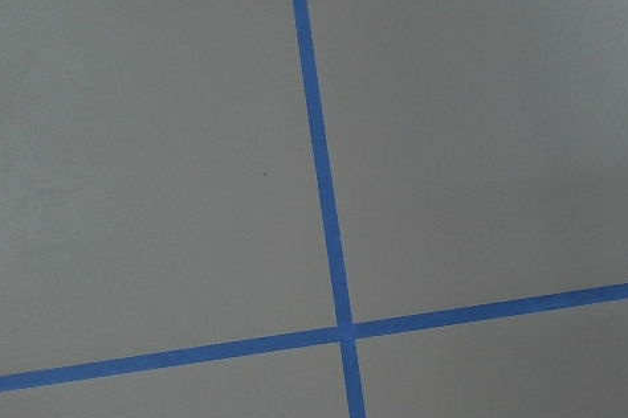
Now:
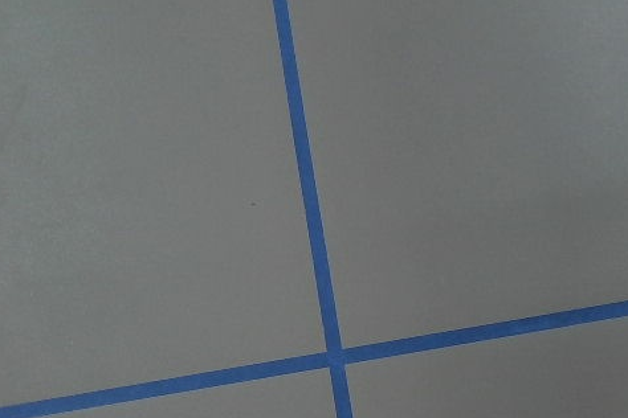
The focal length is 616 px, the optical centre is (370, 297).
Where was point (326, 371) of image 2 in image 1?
[336, 345]
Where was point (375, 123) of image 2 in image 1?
[391, 94]
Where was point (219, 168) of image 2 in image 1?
[230, 137]
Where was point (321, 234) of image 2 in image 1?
[333, 207]
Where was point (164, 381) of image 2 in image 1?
[172, 352]
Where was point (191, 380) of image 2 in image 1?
[199, 352]
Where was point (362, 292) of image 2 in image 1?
[374, 267]
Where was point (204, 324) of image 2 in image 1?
[213, 296]
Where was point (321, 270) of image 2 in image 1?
[333, 243]
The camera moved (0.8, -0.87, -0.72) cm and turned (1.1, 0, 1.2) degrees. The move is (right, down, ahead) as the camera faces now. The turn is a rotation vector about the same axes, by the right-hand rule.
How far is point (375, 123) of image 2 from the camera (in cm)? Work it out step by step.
Same point in image 1: (391, 94)
Lens distortion: small
Corrected for the turn = (391, 94) rotated by (-1.1, 0, -1.2) degrees = (387, 107)
Shift in y = 107 - 123 = -16 px
Pixels from centre = 107 - 297 = -190 px
Depth = (focal length · move down - pixels from centre · move ahead) / shift = (616 · (-0.87) - (-190) · (-0.72)) / (-16) = (-535.92 - 136.8) / (-16) = -672.72 / (-16) = 42.0 cm
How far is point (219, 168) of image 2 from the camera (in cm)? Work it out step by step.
Same point in image 1: (230, 137)
Lens distortion: small
Corrected for the turn = (230, 137) rotated by (-1.1, 0, -1.2) degrees = (227, 153)
Shift in y = 153 - 168 = -15 px
Pixels from centre = 153 - 297 = -144 px
Depth = (focal length · move down - pixels from centre · move ahead) / shift = (616 · (-0.87) - (-144) · (-0.72)) / (-15) = (-535.92 - 103.68) / (-15) = -639.6 / (-15) = 42.6 cm
